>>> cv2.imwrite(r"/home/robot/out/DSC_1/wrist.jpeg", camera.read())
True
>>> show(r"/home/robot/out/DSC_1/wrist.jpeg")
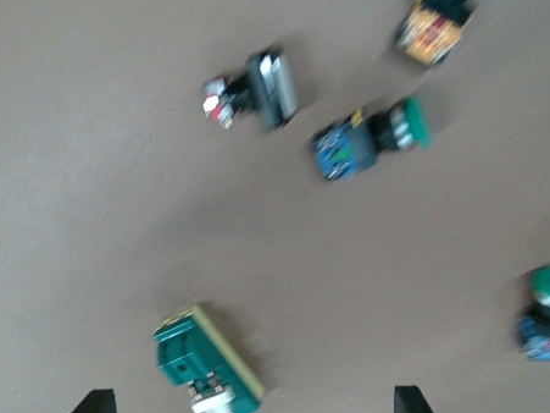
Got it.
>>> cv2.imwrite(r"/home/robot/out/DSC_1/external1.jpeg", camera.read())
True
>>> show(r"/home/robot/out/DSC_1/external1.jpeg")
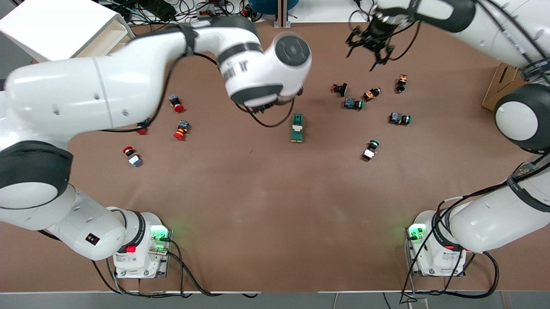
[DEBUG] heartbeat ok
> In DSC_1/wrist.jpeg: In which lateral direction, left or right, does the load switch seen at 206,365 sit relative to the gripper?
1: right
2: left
2: left
